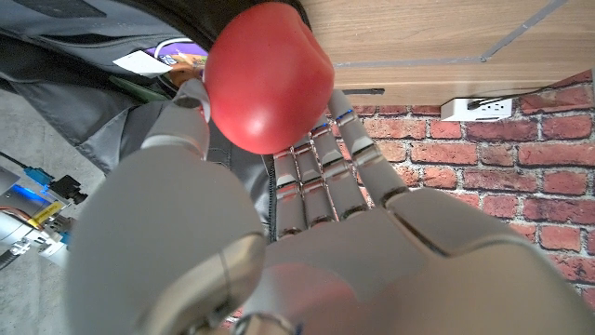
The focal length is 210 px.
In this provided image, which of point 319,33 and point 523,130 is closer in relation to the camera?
point 319,33

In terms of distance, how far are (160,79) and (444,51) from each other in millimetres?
486

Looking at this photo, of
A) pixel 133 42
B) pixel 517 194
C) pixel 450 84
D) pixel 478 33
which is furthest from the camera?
pixel 517 194

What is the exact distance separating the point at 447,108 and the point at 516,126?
188 mm

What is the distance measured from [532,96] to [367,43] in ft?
1.861

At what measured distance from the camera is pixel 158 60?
0.283 meters

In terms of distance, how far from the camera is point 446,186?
0.608 meters

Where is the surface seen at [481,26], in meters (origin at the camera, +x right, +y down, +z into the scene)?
(0.275, -0.197, 0.303)

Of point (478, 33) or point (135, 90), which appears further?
point (135, 90)

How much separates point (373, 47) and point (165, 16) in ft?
1.140

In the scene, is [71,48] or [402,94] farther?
[402,94]

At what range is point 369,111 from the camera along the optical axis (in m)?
0.672

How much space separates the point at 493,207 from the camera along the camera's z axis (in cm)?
58.1

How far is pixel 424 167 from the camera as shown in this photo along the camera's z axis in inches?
24.61

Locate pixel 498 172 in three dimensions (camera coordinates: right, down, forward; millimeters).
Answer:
(579, -1, 582)

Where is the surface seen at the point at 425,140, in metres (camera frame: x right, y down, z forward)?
(0.404, -0.092, 0.631)

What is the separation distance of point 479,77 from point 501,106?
6.62 inches

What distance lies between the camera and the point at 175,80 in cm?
32.9

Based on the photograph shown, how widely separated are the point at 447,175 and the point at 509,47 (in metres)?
0.345

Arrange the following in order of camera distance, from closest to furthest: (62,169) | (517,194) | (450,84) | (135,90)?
(135,90), (450,84), (517,194), (62,169)

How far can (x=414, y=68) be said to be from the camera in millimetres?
427

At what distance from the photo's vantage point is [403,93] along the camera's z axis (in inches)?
22.13

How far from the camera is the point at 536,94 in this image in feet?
1.847
